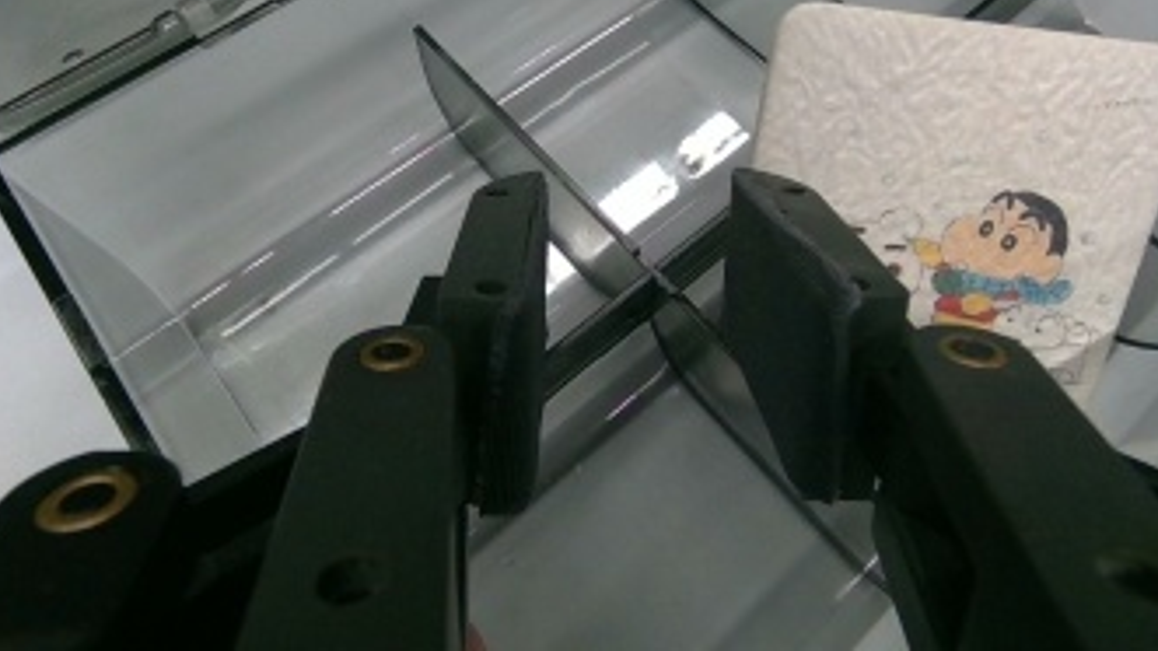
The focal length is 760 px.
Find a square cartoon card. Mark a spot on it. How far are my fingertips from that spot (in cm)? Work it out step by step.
Where the fingertips would meet: at (649, 281), depth ≈ 11.4 cm
Square cartoon card: at (984, 134), depth ≈ 10.3 cm
Forward = object depth − fingertip depth = 10.3 − 11.4 = -1.1 cm
Right of the fingertips ≈ 4.5 cm
Down from the fingertips ≈ -2.1 cm
Straight-line distance = √(forward² + right² + down²) = √((-1.1)² + 4.5² + (-2.1)²) = 5.1 cm
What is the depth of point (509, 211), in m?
0.088
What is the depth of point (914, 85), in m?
0.101
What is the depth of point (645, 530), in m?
0.116
